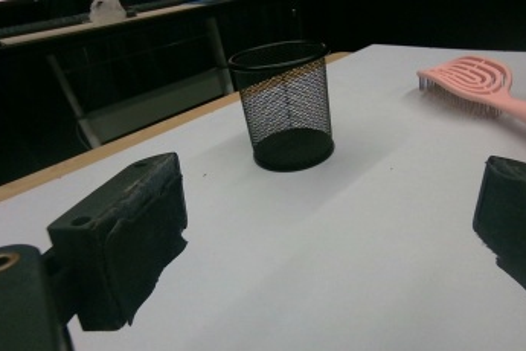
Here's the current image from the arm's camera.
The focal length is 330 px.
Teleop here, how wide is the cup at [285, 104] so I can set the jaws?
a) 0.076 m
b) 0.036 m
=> a
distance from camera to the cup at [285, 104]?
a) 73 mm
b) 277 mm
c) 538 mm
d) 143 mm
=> b
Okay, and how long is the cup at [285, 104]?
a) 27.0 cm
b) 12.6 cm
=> b
